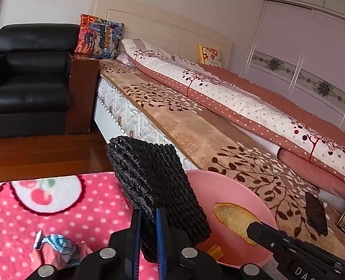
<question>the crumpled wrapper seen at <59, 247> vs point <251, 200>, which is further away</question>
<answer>Point <251, 200>.</answer>
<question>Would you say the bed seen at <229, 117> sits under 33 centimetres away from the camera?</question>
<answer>No.</answer>
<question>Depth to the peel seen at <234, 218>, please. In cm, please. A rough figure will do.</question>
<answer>19 centimetres.</answer>
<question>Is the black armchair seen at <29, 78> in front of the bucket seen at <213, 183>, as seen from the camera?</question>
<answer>No.</answer>
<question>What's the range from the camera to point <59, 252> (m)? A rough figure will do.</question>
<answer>0.16 metres.</answer>
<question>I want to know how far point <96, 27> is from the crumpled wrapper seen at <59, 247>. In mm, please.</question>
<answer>1704 millimetres.</answer>
